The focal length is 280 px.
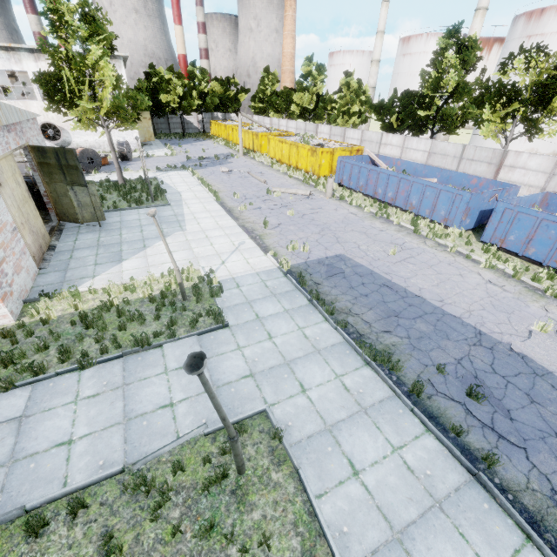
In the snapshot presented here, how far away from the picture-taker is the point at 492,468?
5.53 m

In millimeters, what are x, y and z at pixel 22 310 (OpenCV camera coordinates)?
(-8463, 1049, 9195)

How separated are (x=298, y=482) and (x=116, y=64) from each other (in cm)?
4237

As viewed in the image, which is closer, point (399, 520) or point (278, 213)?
point (399, 520)

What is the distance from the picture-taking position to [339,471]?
5.41 meters

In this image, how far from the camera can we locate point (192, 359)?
11.8ft

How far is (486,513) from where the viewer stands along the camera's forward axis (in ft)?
16.1

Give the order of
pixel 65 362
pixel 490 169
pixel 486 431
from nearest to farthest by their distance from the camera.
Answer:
pixel 486 431 < pixel 65 362 < pixel 490 169

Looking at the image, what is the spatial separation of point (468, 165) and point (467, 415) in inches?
818

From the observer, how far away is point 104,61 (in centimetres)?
1728

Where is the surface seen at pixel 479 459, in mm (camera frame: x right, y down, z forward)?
(4086, 3678, 5672)

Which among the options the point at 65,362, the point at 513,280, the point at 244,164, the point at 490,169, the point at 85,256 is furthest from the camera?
the point at 244,164

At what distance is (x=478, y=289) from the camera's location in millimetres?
10969

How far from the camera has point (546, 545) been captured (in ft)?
15.0

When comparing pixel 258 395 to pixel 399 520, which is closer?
pixel 399 520

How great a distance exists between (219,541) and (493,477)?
5215 millimetres

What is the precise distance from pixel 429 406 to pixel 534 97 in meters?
27.7

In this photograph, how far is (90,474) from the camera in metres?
5.25

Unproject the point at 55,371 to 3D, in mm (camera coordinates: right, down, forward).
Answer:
(-5774, 2397, 7203)

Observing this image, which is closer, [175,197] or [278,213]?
[278,213]

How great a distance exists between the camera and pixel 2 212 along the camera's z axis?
9.46 meters

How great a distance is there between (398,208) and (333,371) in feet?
46.8

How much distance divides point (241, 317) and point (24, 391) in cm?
566
